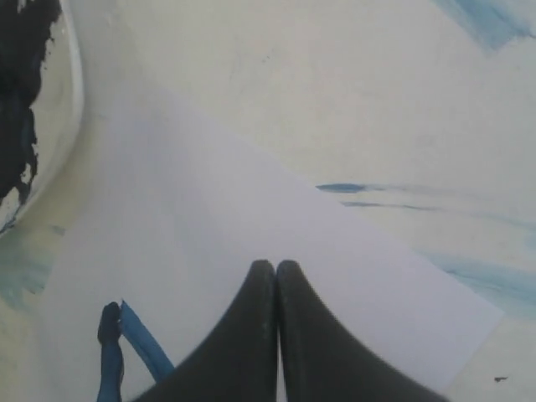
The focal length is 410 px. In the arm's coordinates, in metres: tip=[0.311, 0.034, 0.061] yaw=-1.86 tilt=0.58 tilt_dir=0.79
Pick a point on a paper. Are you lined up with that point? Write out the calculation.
Paper: at (190, 204)
Where the gripper would land: (329, 260)
Offset right in the picture ≈ -0.069 m
Offset up in the picture ≈ 0.016 m
Picture right, in the arm's axes = (cos(yaw), sin(yaw)) = (cos(-1.86), sin(-1.86)) = (-0.285, -0.958)
Picture up, in the arm's axes = (-sin(yaw), cos(yaw)) = (0.958, -0.285)
Move = offset right × picture right + offset up × picture up = -0.069 × (-0.285, -0.958) + 0.016 × (0.958, -0.285) = (0.035, 0.062) m
Goal = tip + move = (0.311, 0.034) + (0.035, 0.062) = (0.346, 0.096) m
Length of the move = √(0.035² + 0.062²) = 0.071 m
Lined up (within 0.02 m)? 0.071 ≥ 0.02, so no
